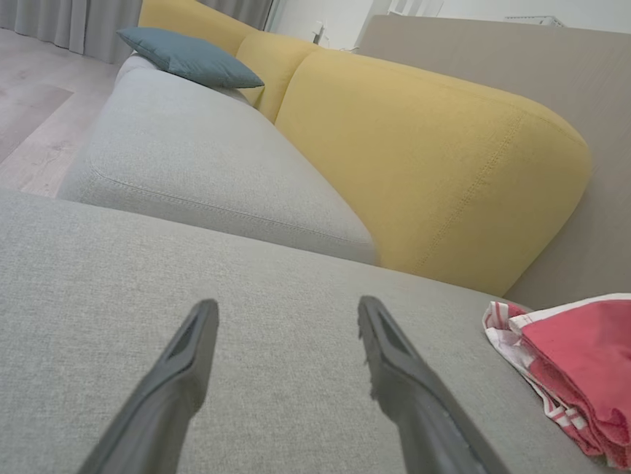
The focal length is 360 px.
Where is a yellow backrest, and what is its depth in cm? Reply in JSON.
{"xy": [438, 160], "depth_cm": 67.7}
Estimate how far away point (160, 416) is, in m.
0.067
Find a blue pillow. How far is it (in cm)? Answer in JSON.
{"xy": [191, 59], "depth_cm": 141.0}
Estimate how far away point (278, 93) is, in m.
1.552
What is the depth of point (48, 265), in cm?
24.4
